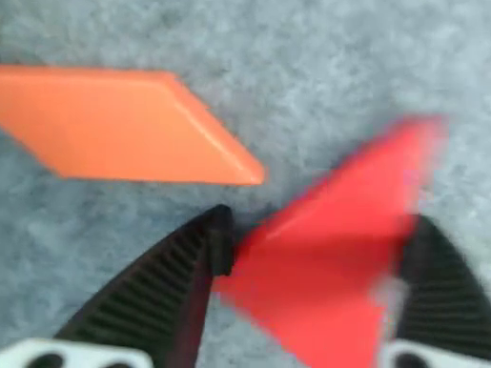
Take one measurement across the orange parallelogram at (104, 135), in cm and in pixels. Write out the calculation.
Physical span ≈ 2.7 cm
Edges: (103, 178), (108, 69)
Apparent span = sqrt((108 - 103)^2 + (178 - 69)^2) = 109 px
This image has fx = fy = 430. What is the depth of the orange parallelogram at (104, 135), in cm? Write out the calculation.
Distance from the camera = focal length * physical span / apparent span = 430 * 2.7 / 109 = 10.7 cm
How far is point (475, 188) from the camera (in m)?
0.112
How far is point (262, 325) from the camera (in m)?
0.124
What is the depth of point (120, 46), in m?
0.100
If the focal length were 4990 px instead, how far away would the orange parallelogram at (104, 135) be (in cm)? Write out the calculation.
Distance from the camera = focal length * physical span / apparent span = 4990 * 2.7 / 109 = 123.6 cm
